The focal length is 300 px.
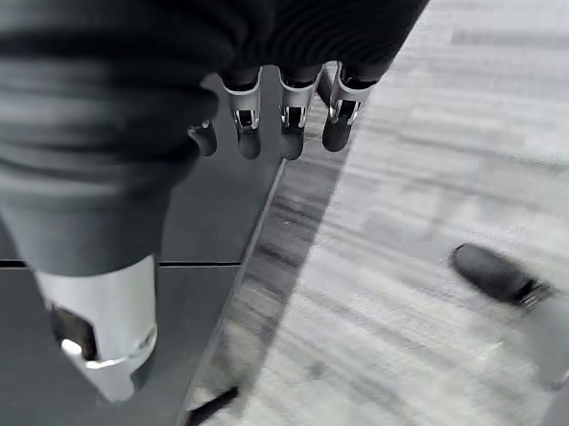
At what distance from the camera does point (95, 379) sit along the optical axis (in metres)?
0.075

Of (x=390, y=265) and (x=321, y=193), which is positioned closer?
(x=390, y=265)

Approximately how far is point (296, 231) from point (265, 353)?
309mm

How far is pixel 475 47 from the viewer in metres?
0.640

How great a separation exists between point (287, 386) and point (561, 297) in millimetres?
542

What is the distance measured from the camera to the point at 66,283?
62 millimetres

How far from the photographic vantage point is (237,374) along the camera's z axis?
75.6 centimetres

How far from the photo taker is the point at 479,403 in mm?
529

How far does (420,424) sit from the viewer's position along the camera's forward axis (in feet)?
1.836

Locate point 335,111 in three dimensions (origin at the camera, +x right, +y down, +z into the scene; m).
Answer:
(0.025, -0.050, 0.153)

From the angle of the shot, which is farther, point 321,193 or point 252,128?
point 321,193

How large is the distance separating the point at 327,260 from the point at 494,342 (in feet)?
1.070

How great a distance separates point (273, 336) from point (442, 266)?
40.4cm

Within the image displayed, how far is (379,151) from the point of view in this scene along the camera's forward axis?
2.259 ft

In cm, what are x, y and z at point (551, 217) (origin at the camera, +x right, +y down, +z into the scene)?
(44.4, 0.8, 53.6)

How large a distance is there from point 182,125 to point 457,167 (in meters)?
0.653

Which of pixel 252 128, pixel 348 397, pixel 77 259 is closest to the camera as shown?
pixel 77 259

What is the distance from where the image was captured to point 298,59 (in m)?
0.086

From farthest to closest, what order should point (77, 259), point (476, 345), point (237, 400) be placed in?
point (237, 400) → point (476, 345) → point (77, 259)

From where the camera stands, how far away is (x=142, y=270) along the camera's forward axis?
7.3cm

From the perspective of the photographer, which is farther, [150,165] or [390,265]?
[390,265]

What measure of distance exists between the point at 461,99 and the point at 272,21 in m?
0.689

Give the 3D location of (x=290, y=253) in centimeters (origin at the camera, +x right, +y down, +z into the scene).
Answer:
(1.3, 10.1, 74.6)
